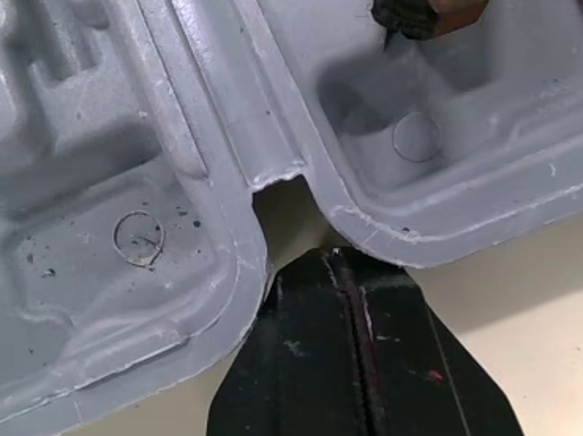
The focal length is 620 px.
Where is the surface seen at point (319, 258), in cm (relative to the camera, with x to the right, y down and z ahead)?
(0.4, 0.6, 9.0)

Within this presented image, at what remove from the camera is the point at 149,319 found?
0.09 meters

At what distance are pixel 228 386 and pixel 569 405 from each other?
62 mm

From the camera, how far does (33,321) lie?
0.313 ft

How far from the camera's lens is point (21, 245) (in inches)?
3.88

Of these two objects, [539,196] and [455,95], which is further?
[455,95]

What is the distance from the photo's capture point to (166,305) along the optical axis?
3.46 inches

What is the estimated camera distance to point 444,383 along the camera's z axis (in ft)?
0.21

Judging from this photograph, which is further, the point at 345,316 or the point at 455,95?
the point at 455,95

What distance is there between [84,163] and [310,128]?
3.6 centimetres

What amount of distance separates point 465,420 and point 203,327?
0.111ft

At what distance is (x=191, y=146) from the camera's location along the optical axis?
0.08 metres

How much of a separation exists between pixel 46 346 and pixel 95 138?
0.03 metres

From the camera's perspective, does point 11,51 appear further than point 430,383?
Yes

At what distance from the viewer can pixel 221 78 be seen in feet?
0.27

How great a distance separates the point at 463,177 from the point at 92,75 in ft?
0.18

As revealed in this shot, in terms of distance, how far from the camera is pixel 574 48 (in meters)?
0.10

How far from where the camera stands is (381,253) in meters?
0.08

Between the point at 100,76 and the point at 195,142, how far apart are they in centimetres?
1.9

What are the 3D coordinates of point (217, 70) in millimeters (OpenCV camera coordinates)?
(-10, -20, 82)

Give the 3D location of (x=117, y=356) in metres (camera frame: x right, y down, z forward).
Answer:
(-0.023, 0.018, 0.080)
